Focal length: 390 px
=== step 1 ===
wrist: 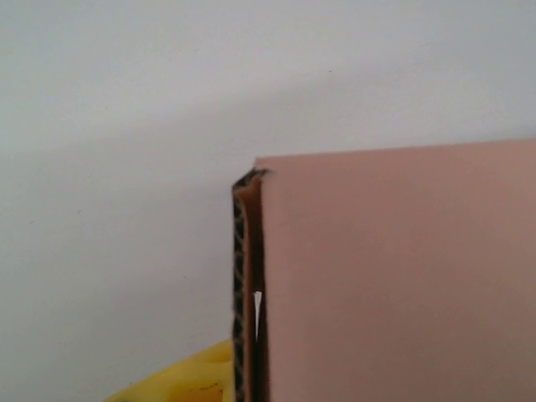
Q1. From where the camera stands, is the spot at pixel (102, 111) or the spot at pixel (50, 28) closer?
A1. spot at pixel (102, 111)

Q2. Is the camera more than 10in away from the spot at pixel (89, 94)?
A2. nope

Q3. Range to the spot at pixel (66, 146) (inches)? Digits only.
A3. 7.2

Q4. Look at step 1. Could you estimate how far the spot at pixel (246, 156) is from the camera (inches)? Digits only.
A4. 7.1

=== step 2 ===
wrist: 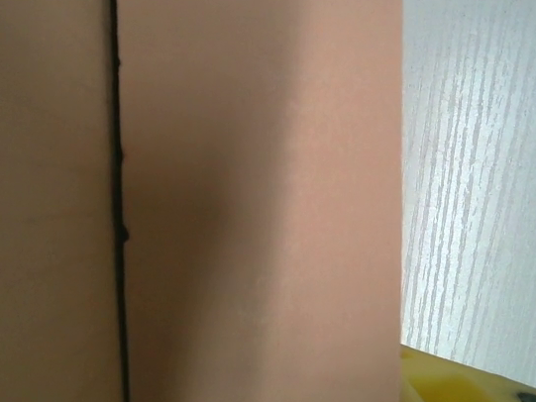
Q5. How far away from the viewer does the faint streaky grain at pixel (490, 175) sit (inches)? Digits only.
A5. 6.2

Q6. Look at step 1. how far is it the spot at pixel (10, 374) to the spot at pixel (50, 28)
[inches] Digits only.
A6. 8.1

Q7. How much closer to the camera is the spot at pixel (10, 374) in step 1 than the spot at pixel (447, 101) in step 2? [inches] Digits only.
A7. 1.2

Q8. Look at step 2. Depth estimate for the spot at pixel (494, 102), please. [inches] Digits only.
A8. 6.2

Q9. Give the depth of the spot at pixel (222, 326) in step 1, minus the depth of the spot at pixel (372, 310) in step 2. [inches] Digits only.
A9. 3.1

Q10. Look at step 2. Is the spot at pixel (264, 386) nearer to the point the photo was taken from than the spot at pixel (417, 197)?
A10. yep

